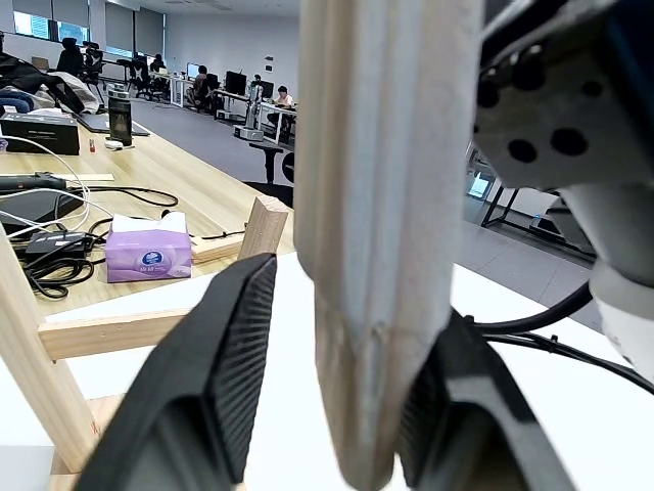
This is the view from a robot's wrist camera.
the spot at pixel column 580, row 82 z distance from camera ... 0.062 metres.
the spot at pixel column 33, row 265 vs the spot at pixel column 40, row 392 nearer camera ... The spot at pixel column 40, row 392.
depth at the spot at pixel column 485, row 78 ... 0.076 metres.
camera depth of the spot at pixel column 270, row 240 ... 0.242 metres.
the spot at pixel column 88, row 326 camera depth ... 0.216 metres.
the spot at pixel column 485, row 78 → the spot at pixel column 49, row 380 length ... 0.297 metres.
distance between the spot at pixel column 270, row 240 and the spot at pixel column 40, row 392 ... 0.190 metres.
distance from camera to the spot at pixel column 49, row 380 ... 0.212 metres.
